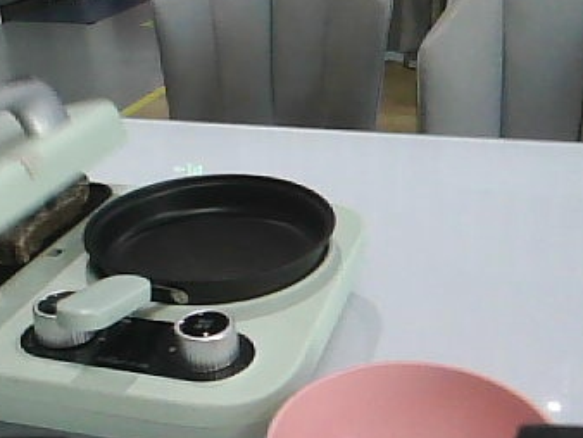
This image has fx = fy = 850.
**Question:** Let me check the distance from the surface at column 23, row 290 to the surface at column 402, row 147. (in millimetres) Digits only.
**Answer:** 489

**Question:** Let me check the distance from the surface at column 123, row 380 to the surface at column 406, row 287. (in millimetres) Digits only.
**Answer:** 265

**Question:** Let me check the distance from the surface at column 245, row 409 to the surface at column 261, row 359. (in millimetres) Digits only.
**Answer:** 37

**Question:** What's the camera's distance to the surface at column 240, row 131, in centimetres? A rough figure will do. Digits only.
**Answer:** 96

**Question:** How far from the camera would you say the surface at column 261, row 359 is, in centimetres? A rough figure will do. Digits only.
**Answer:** 44

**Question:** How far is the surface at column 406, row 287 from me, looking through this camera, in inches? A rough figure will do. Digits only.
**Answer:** 25

